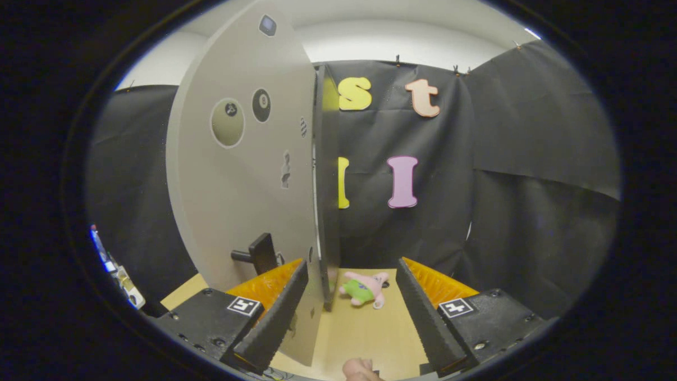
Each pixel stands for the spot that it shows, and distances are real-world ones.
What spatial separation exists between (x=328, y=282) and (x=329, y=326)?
0.714 ft

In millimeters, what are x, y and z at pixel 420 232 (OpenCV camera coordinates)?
(473, 277, 964)

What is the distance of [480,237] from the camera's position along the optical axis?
79.0 cm

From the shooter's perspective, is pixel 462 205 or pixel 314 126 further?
pixel 462 205

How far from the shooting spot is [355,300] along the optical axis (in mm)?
598

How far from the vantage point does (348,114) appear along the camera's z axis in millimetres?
895

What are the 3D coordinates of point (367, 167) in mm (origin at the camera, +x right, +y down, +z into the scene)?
(152, -136, 940)

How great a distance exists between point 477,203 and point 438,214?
25.5cm

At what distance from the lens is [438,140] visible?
0.85m

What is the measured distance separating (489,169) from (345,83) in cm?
93.9

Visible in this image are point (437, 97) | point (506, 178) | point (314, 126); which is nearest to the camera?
point (314, 126)

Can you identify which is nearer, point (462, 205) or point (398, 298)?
point (398, 298)

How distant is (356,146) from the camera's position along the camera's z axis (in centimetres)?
92.6

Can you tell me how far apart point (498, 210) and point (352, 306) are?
884 mm

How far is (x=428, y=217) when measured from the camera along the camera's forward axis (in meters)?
0.94

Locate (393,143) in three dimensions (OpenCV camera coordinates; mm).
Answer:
(284, -282, 899)

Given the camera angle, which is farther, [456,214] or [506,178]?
[456,214]

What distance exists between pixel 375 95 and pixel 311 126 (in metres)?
0.64

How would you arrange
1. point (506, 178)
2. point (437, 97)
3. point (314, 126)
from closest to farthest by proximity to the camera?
point (314, 126)
point (506, 178)
point (437, 97)

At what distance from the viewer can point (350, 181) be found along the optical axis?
37.91 inches

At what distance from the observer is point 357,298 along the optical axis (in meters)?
0.60

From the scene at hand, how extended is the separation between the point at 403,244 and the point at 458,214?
15.25 inches

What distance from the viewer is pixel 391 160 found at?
915mm
